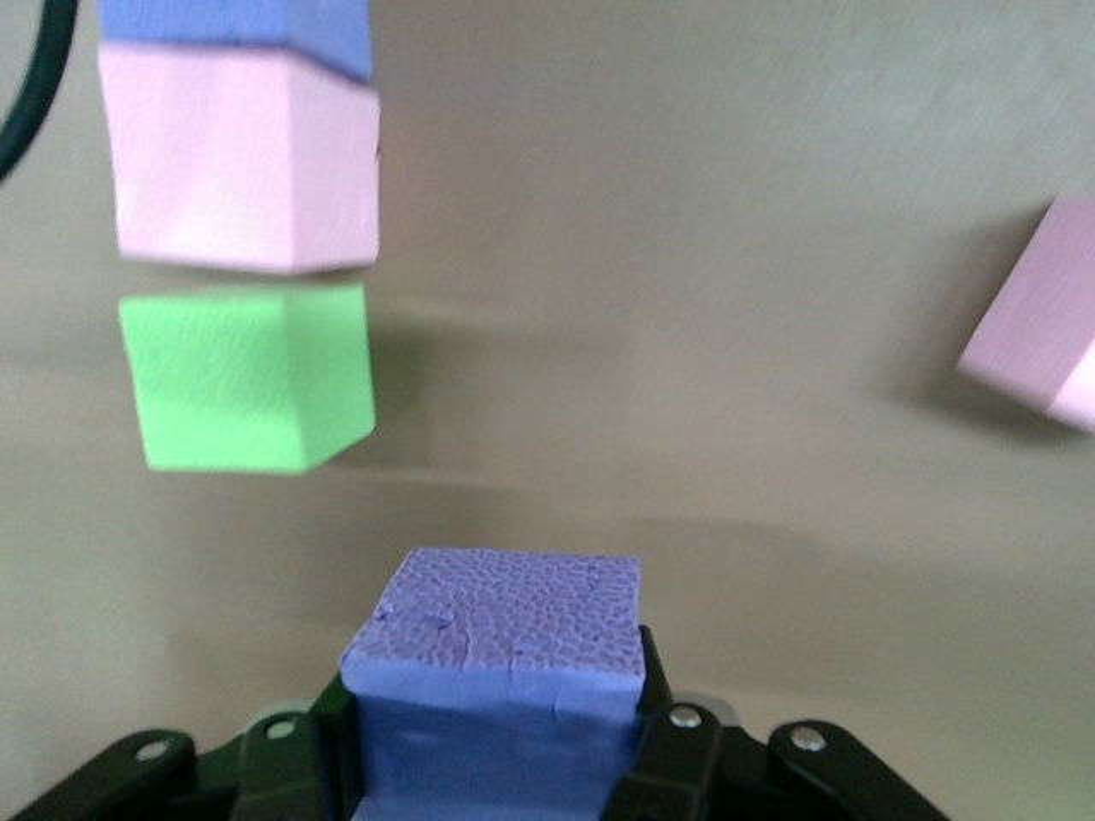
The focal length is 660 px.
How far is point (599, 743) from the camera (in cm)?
12.9
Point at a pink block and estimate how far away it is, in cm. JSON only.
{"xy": [240, 153], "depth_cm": 19.2}
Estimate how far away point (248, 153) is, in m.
0.191
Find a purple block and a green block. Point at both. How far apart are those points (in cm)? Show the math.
Purple block: pixel (240, 26), depth ~ 18.2 cm
Green block: pixel (252, 378), depth ~ 21.6 cm
Difference in the image plane ~ 9.7 cm
Depth difference = 21.6 - 18.2 = 3.4 cm
Total distance = sqrt(difference in the image plane**2 + depth difference**2) = sqrt(9.7**2 + 3.4**2) = 10.3 cm
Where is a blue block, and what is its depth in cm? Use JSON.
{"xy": [498, 661], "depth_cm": 13.0}
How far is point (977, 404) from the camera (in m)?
0.237
